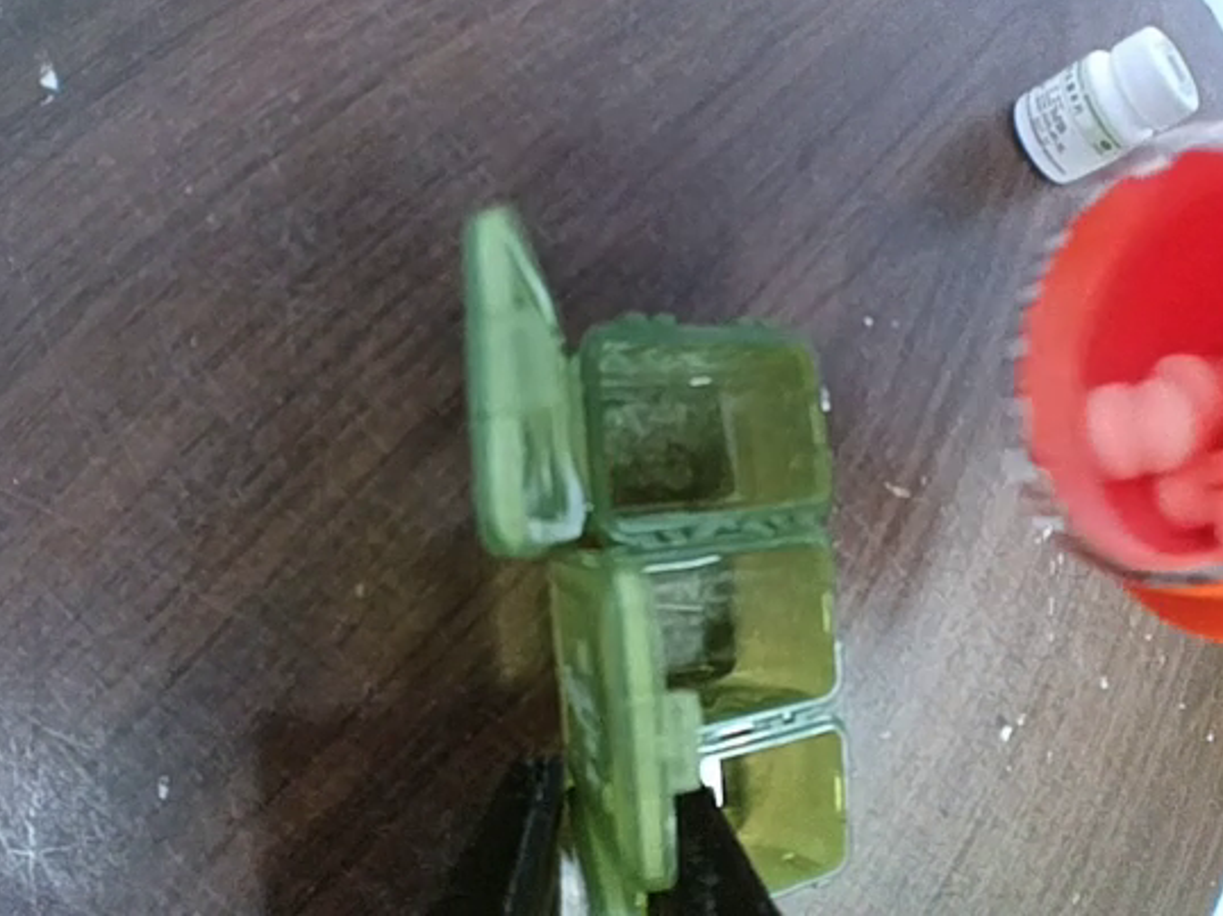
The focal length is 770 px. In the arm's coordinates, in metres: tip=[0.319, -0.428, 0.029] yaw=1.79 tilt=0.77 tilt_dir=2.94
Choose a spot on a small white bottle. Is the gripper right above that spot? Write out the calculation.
Small white bottle: at (1105, 103)
Where the gripper would land: (562, 763)
Offset right in the image ≈ 0.134 m
Offset up in the image ≈ 0.142 m
Image right, in the arm's axes = (cos(yaw), sin(yaw)) = (cos(1.79), sin(1.79)) = (-0.217, 0.976)
Image up, in the arm's axes = (-sin(yaw), cos(yaw)) = (-0.976, -0.217)
Move = offset right · image right + offset up · image up = 0.134 · (-0.217, 0.976) + 0.142 · (-0.976, -0.217) = (-0.168, 0.100) m
Target = tip + move = (0.319, -0.428) + (-0.168, 0.100) = (0.151, -0.328) m
Length of the move = √((-0.168)² + 0.100²) = 0.196 m
Lined up (within 0.02 m)? 0.196 ≥ 0.02, so no
